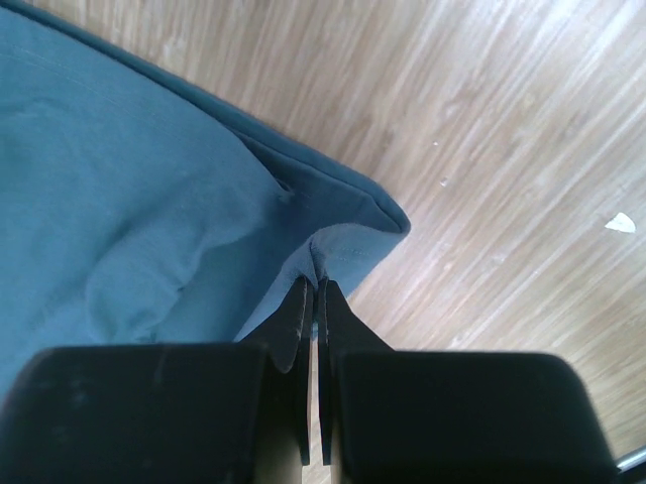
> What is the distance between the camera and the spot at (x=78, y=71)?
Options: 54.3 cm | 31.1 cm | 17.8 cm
17.8 cm
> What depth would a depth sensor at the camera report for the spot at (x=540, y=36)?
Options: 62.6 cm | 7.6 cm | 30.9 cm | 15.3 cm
15.3 cm
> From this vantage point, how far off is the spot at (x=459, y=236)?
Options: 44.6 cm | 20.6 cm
20.6 cm
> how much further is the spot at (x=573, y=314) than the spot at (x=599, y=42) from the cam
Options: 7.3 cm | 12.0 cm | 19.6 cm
7.3 cm
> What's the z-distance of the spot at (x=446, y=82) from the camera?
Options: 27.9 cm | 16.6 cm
16.6 cm
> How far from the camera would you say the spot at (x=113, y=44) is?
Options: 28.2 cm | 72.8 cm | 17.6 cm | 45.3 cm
17.6 cm
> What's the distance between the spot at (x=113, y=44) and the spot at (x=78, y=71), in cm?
2.0 cm
